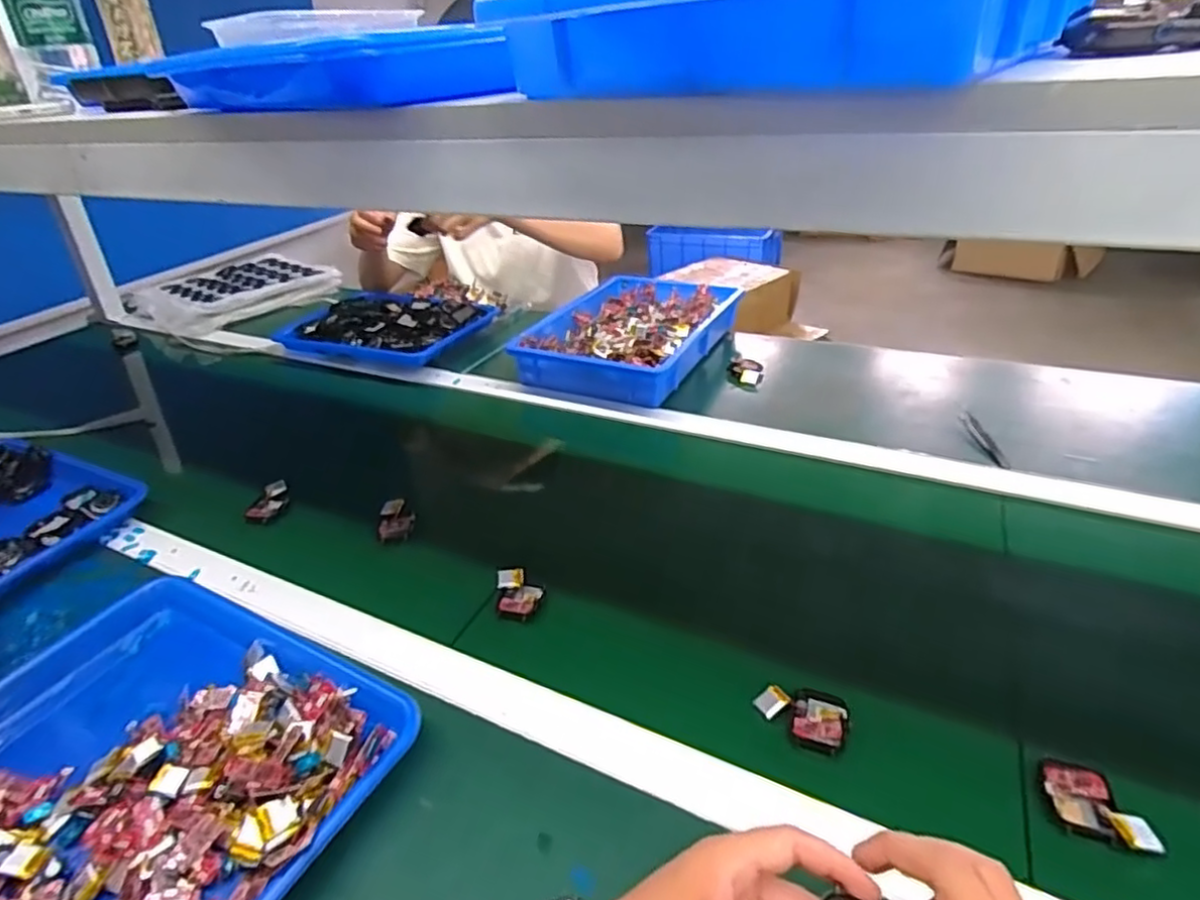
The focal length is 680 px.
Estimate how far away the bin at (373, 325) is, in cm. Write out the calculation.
Endpoints: (285, 328), (484, 328)
True span: about 34.7 cm
Apparent span = 484 - 285 = 199 px
Depth = focal length * true span / apparent span = 680 * 34.7 / 199 = 118.6 cm
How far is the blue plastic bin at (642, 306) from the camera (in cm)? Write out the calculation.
Endpoints: (506, 349), (741, 295)
True span: about 37.6 cm
Apparent span = sqrt((741 - 506)^2 + (349 - 295)^2) = 241 px
Depth = focal length * true span / apparent span = 680 * 37.6 / 241 = 106.1 cm
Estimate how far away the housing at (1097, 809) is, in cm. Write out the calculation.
Endpoints: (1040, 762), (1165, 855)
True span: about 9.5 cm
Apparent span = sqrt((1165 - 1040)^2 + (855 - 762)^2) = 156 px
Depth = focal length * true span / apparent span = 680 * 9.5 / 156 = 41.4 cm
